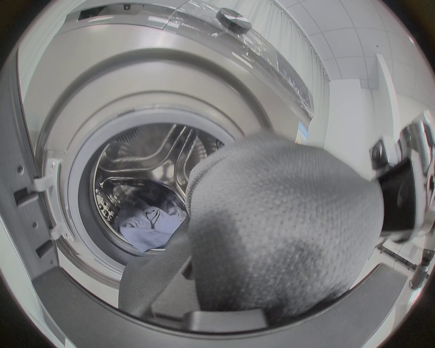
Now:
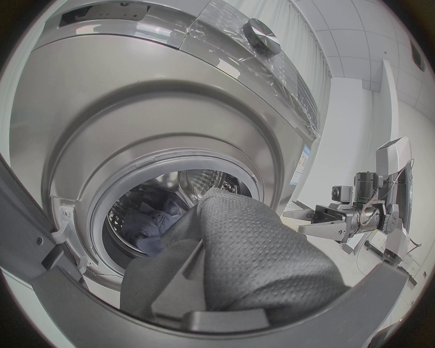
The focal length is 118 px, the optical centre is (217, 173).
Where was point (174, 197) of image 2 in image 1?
[173, 197]
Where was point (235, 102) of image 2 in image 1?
[211, 67]
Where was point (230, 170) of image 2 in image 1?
[211, 130]
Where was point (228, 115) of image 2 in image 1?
[205, 77]
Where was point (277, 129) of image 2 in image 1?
[261, 96]
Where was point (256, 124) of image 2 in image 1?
[236, 88]
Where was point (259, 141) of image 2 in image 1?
[243, 106]
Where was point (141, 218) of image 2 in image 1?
[135, 211]
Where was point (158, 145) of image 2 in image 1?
[139, 99]
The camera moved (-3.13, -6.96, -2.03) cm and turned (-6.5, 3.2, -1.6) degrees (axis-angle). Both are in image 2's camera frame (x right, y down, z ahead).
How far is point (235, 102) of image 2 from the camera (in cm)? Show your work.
Same point in image 1: (211, 67)
Lens distortion: too large to triangulate
Estimated depth ~ 12.5 cm
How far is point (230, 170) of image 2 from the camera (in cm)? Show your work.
Same point in image 1: (211, 130)
Lens distortion: small
With the camera's turn undone = (211, 130) rotated by (6.5, -3.2, 1.6) degrees = (205, 114)
Disparity in y = 114 - 170 = -56 px
Pixels from centre = 114 - 173 = -59 px
Depth = (focal length * move down - pixels from centre * move ahead) / disparity = (118 * (-6.96) - (-59) * (-2.03)) / (-56) = (-821.28 - 119.77) / (-56) = -941.05 / (-56) = 16.8 cm
